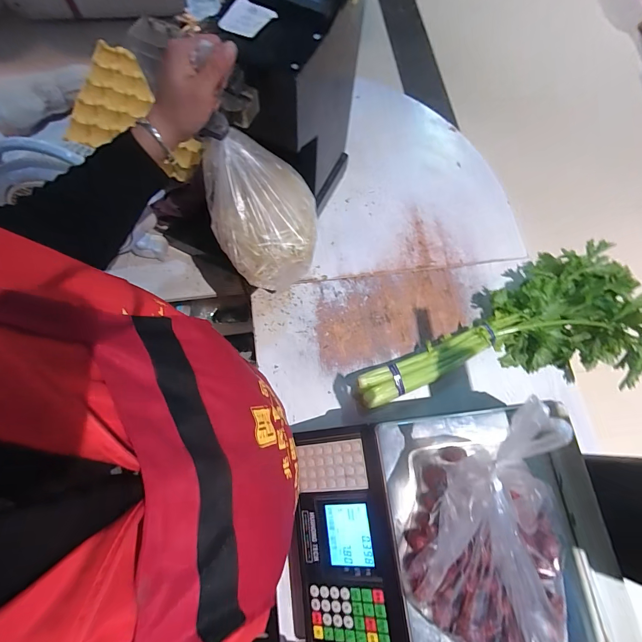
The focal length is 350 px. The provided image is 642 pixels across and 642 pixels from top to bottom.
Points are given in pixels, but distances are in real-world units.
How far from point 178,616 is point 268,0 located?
64.0cm

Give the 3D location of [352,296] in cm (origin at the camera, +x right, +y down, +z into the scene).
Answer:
(6.7, -5.1, 74.7)

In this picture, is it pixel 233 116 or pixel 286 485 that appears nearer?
pixel 286 485

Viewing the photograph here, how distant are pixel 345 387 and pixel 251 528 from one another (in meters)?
0.41

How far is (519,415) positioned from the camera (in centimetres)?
34.5

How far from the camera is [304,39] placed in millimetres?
426

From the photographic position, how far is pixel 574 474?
19.84 inches

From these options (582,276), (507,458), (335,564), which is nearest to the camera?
(507,458)

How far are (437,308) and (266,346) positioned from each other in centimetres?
36.8

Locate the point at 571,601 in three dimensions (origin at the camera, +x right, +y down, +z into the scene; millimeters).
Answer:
(325, 363, 455)

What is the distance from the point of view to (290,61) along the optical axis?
1.380ft

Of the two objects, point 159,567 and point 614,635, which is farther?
point 614,635

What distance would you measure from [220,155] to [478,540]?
0.57 metres

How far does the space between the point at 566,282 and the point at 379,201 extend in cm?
42.1

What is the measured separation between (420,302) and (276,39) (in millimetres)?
512

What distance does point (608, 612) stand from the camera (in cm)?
45.1

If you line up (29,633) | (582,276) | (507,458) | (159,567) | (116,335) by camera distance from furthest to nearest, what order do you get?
1. (582,276)
2. (507,458)
3. (116,335)
4. (159,567)
5. (29,633)

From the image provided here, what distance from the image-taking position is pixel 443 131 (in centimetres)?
88.9

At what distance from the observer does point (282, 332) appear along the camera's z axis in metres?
0.72

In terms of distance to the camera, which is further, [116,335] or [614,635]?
[614,635]

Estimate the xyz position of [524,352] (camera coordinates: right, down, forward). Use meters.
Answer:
(0.404, 0.063, 0.699)

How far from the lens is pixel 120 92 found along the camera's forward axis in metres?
0.82

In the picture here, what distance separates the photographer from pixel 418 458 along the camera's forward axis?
51.0 centimetres
